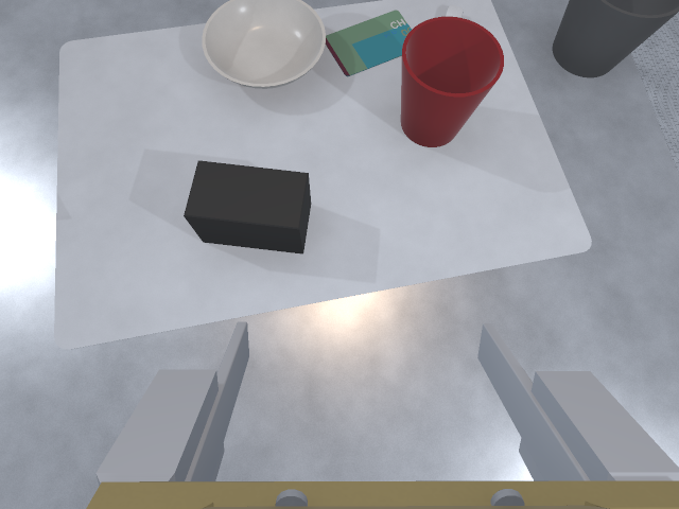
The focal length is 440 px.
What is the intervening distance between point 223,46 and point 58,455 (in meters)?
0.362

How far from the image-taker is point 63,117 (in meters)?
0.394

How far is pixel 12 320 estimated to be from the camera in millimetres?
331

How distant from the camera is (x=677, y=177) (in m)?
0.386

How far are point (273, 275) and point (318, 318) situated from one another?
0.051 meters

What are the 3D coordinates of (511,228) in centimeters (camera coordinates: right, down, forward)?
(14.4, -2.2, 36.6)

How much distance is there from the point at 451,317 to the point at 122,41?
0.401 metres

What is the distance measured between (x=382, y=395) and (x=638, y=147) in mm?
321

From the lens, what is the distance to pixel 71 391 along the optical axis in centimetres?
31.5

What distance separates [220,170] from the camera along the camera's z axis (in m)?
0.319

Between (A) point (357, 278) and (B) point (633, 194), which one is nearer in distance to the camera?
(A) point (357, 278)

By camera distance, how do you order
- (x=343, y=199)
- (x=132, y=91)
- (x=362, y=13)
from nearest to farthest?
1. (x=343, y=199)
2. (x=132, y=91)
3. (x=362, y=13)

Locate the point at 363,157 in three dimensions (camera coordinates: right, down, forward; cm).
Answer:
(2.1, -8.6, 38.6)

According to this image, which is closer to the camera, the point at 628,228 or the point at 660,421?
the point at 660,421

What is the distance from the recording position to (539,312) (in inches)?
13.48

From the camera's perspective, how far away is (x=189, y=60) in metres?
0.418

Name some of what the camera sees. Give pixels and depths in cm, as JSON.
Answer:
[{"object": "card", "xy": [368, 42], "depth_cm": 42.9}, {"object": "cup", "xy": [446, 68], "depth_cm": 37.4}, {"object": "bowl", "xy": [263, 41], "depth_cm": 42.3}, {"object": "block", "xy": [249, 207], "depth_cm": 31.0}]

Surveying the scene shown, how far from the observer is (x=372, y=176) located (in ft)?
1.246
